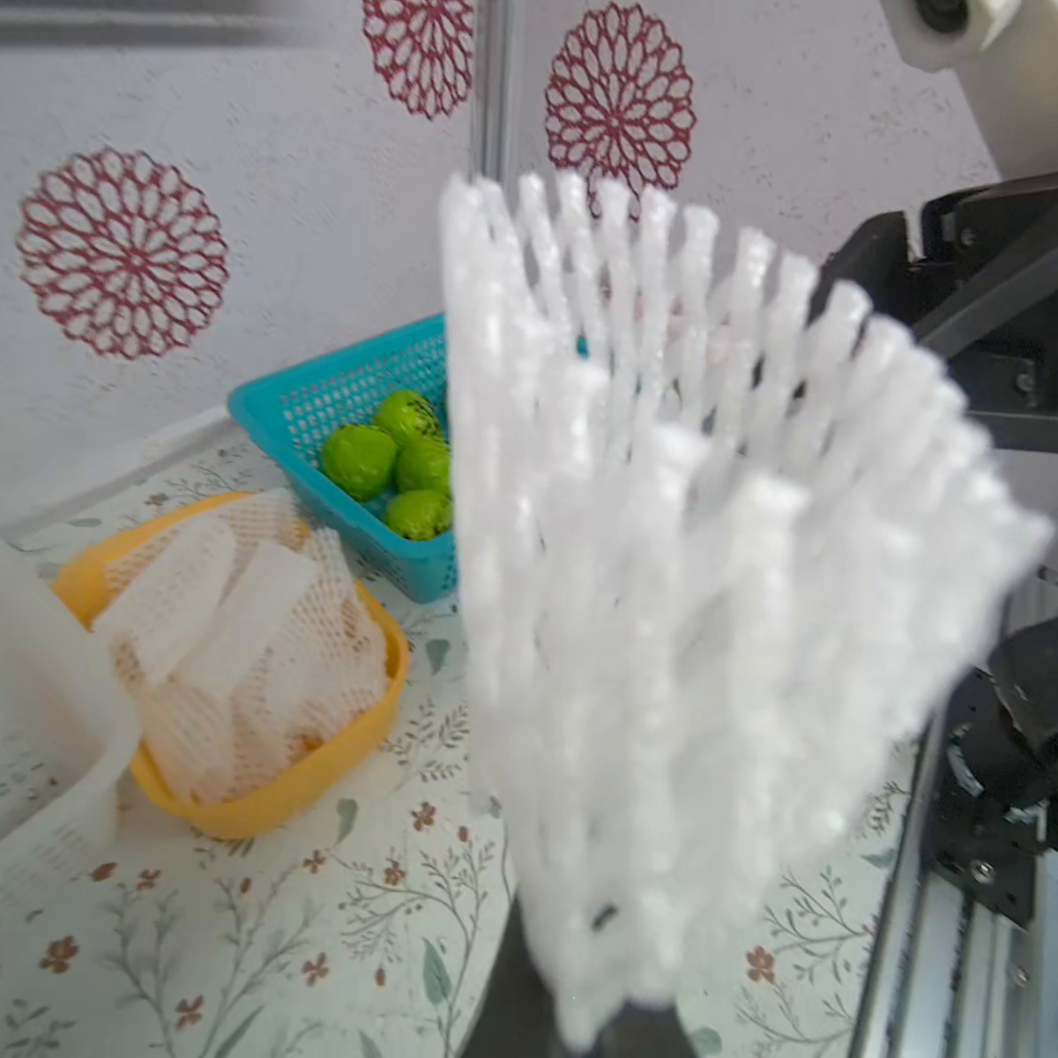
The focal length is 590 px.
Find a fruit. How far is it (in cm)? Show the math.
Pixel: (361, 450)
Opposite edges: (332, 434), (388, 481)
Apparent size = √((388 - 332)² + (481 - 434)²) = 73 px
Actual size ≈ 6.5 cm
Depth = focal length · actual size / apparent size = 590 · 6.5 / 73 = 52.5 cm
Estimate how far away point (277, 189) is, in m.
0.605
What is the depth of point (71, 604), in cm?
40.0
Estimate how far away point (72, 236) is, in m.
0.486
